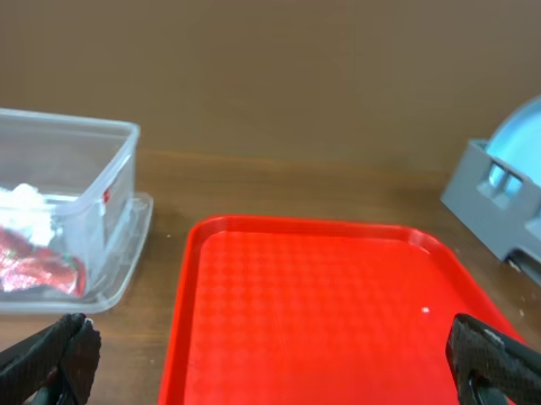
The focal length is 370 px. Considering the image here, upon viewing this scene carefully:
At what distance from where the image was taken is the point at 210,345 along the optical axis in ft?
0.951

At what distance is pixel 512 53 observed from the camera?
0.583m

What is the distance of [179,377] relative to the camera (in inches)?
10.19

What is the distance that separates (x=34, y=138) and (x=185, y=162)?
0.214 m

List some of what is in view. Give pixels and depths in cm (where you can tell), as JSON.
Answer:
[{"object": "clear tub", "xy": [121, 146]}, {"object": "red wrapper", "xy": [9, 261], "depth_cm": 28.7}]

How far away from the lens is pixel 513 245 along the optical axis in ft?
1.446

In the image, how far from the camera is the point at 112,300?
31.3 centimetres

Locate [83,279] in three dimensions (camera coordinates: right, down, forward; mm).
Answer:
(-152, 63, 299)

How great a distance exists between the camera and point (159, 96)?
55.8 cm

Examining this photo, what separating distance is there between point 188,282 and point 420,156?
497 mm

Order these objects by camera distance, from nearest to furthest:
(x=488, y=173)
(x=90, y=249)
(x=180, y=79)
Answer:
(x=90, y=249) < (x=488, y=173) < (x=180, y=79)

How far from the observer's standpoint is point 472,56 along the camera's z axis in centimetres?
57.9

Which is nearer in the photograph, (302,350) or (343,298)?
(302,350)

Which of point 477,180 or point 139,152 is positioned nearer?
point 477,180

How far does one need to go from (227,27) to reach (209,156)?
0.647ft

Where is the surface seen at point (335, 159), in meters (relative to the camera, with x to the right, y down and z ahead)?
(0.114, -0.076, 0.643)

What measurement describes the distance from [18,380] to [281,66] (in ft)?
1.793

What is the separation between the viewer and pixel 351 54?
1.830 ft
